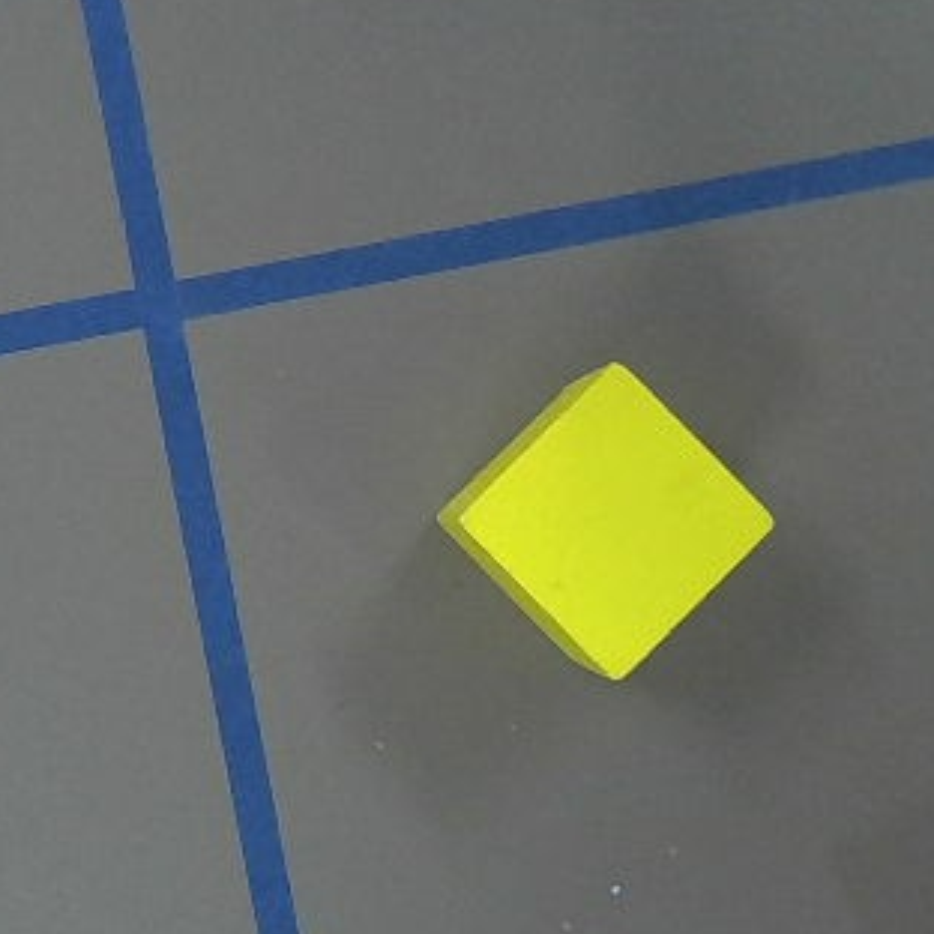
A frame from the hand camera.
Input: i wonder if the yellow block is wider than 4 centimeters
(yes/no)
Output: Yes
